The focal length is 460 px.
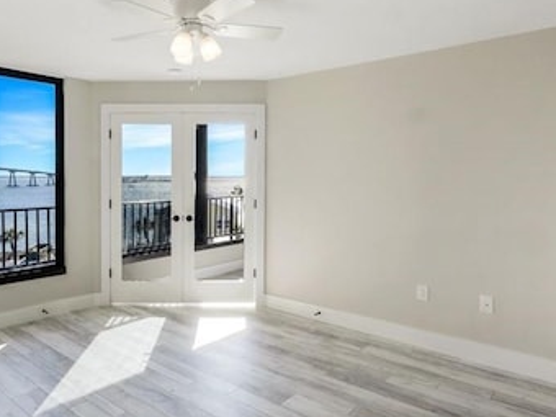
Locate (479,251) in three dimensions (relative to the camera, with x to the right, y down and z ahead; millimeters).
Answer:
(1528, 323, 3892)

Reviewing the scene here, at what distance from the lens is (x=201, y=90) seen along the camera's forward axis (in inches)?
190

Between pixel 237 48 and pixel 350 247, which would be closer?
pixel 237 48

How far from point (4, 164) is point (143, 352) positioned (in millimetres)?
2287

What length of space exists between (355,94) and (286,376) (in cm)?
259

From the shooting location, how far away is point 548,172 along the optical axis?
359 cm

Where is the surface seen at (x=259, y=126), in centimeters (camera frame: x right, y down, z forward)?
(-23, -88, 494)

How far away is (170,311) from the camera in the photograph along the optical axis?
4731 millimetres

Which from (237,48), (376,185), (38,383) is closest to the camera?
(38,383)

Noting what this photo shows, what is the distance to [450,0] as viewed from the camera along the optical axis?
9.48ft

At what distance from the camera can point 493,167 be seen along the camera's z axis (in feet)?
12.5

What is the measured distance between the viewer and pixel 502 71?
3.72m

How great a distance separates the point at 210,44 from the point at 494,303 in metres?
2.89

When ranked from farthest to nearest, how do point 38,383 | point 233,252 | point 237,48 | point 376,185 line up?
1. point 233,252
2. point 376,185
3. point 237,48
4. point 38,383

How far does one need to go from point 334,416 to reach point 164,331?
1.88 metres

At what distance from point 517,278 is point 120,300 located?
3.70m

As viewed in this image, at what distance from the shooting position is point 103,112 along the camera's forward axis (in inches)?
184

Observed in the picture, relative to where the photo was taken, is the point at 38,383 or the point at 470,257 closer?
the point at 38,383

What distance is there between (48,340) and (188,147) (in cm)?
235

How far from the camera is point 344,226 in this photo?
456cm

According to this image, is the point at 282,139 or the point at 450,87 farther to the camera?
the point at 282,139

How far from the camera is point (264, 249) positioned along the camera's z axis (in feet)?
16.5

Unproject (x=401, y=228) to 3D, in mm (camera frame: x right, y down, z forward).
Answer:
(1039, 164, 4246)
